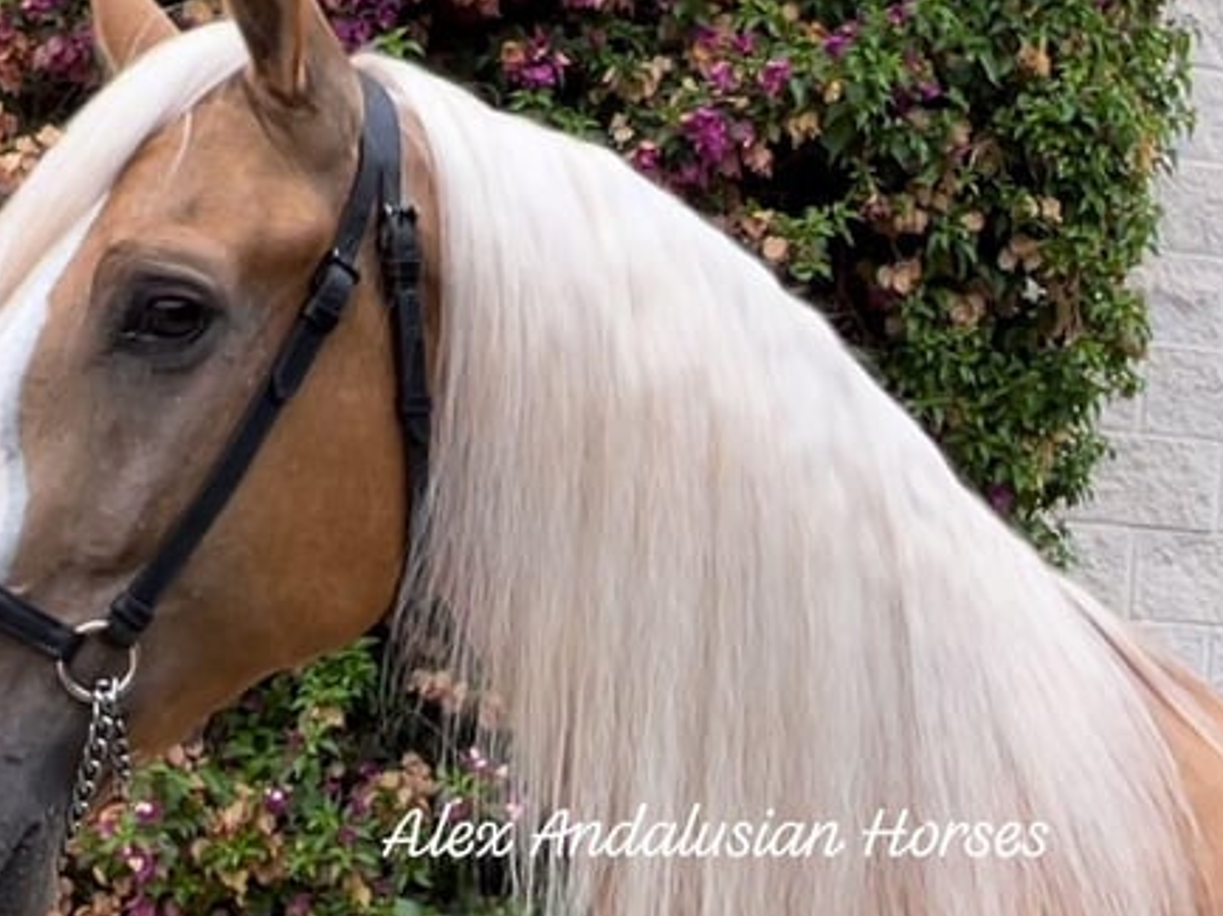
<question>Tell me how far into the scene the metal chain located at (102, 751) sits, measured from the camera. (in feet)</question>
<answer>4.7 ft</answer>
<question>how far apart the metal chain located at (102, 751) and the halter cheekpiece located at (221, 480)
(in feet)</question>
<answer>0.5 ft</answer>
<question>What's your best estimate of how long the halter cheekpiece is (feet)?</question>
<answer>1.1 ft</answer>
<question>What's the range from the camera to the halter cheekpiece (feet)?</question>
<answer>4.8 ft</answer>
